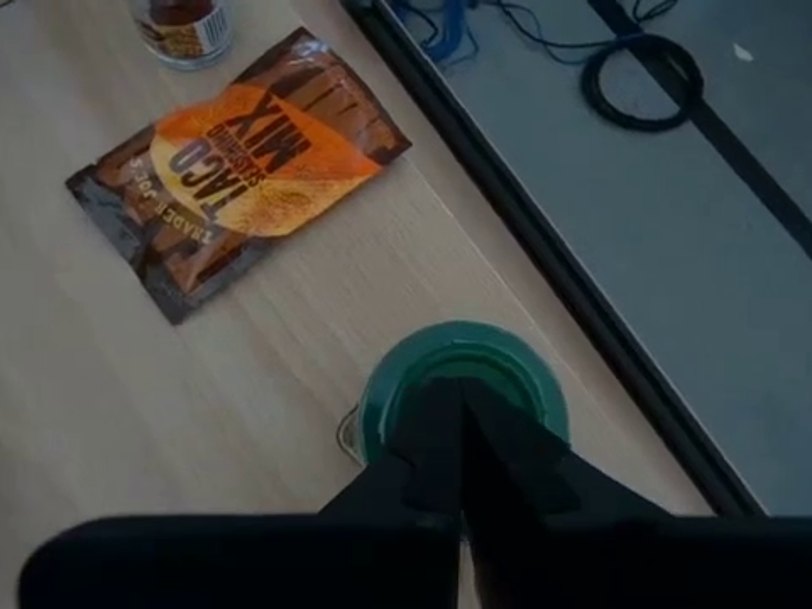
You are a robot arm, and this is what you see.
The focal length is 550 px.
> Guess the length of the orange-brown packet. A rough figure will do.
12 cm
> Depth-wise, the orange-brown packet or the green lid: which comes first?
The green lid
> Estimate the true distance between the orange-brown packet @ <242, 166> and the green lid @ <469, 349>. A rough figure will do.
15 cm
